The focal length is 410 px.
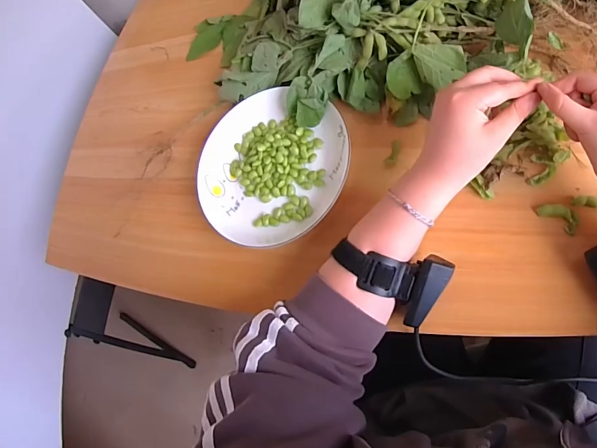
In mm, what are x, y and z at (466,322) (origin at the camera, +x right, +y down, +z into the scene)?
(161, 100, 370)

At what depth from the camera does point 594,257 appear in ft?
1.024

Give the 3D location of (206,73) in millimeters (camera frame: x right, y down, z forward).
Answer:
(-157, -222, 598)

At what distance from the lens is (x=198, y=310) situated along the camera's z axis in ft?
3.967

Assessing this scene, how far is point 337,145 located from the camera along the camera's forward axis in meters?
0.461

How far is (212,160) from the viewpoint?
517 mm

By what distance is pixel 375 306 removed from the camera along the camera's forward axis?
1.201 feet

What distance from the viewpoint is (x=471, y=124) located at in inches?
12.46

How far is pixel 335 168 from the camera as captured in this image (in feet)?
1.513

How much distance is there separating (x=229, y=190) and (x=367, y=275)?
232 millimetres

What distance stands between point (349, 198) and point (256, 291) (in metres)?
0.154

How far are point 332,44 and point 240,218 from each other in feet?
0.764

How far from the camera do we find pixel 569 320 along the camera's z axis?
13.16 inches

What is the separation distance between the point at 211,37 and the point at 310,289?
0.461m

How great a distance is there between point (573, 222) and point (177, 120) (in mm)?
540

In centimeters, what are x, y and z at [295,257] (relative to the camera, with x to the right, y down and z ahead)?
(-0.4, 3.7, 46.6)

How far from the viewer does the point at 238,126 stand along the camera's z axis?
0.522 meters

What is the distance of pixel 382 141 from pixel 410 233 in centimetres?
15.3
